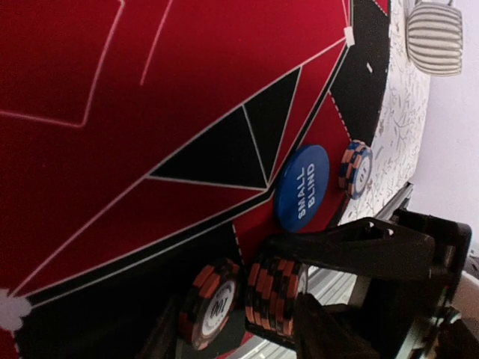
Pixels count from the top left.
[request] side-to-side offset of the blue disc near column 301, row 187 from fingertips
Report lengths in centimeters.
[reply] 3.3 centimeters to the right
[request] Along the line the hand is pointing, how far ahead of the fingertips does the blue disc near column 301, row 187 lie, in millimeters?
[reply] ~51 millimeters
